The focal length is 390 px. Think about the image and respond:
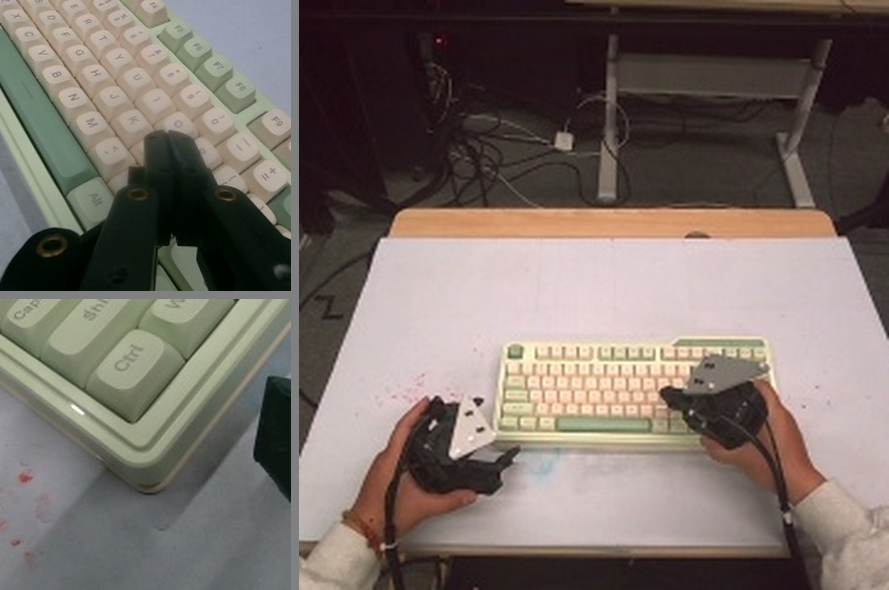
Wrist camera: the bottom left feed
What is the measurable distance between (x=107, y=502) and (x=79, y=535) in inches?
0.49

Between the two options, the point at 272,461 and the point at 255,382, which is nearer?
the point at 272,461

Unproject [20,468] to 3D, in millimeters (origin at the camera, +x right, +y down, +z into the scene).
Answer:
(-42, 8, 128)

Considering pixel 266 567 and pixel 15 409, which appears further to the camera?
pixel 15 409

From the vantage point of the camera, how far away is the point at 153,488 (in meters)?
0.114

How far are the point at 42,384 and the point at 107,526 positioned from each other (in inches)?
1.81

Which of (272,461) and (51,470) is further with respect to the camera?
(51,470)

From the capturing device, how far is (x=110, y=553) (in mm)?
113

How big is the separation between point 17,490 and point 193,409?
0.063m

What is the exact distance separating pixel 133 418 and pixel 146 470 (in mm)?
14

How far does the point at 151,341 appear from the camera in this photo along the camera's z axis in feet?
0.336

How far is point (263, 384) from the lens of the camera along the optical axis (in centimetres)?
12.4

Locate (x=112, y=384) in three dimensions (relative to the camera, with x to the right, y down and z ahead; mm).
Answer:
(-9, -15, 100)

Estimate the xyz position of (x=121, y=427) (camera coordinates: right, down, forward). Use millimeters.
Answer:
(-7, -5, 102)

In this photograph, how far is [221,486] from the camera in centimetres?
11.5

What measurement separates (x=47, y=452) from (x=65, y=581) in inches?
1.63

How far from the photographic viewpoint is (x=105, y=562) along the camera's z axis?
113 mm

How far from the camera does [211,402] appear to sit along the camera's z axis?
10.7cm

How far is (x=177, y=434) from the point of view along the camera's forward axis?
0.335ft

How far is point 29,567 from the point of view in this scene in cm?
11.5

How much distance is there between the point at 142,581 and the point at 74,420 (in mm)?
48
